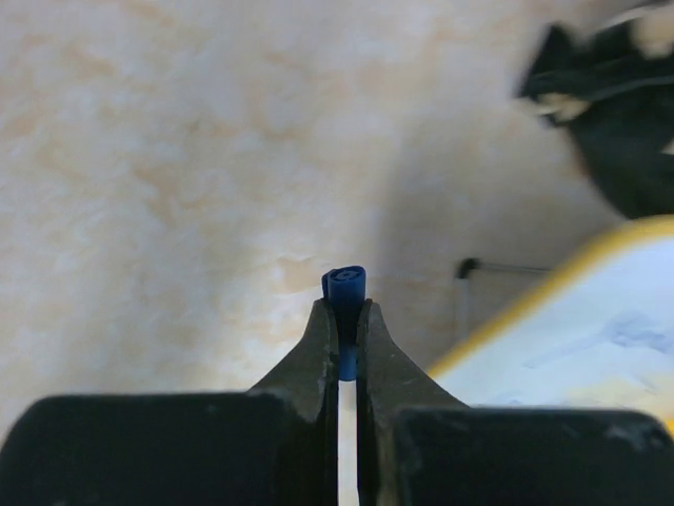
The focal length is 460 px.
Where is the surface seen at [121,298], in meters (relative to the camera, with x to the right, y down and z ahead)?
(-0.152, 0.032, 0.324)

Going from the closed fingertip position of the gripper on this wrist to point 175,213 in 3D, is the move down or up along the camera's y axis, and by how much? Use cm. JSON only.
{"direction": "up", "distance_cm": 4.8}

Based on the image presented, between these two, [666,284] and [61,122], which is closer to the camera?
[666,284]

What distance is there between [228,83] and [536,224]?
31.1 centimetres

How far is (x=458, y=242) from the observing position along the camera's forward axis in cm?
41.1

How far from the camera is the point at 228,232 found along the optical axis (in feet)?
1.136

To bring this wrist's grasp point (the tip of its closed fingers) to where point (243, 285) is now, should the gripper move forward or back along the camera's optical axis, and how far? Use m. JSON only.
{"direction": "forward", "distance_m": 0.202}

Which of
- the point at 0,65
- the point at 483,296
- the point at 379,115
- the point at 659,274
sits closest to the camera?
the point at 659,274

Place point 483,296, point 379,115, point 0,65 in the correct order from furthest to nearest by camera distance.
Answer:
point 483,296 → point 379,115 → point 0,65

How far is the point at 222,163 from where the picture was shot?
0.343 meters

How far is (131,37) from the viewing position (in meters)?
0.320

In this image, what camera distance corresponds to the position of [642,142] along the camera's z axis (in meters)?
0.389

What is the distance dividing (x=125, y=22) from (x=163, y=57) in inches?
1.27

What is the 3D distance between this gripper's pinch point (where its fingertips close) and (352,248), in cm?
23.2

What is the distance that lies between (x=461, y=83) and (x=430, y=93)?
3.5 centimetres

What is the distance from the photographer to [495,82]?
42.0 centimetres

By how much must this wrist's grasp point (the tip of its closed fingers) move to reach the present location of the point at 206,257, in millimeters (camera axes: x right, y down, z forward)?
(-101, -16, 193)

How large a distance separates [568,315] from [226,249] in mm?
237

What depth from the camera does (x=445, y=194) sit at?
0.406 meters

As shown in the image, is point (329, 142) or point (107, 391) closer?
point (107, 391)

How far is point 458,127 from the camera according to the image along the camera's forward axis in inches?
16.05

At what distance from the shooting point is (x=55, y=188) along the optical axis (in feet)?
1.011

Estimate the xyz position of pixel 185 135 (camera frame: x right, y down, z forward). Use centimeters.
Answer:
(-11.0, -8.6, 33.4)

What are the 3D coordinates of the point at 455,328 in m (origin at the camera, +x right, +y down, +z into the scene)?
(0.109, 0.069, 0.413)

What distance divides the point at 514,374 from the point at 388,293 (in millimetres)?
136

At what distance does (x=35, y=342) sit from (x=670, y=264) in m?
0.365

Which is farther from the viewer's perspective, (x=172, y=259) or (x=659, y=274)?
(x=172, y=259)
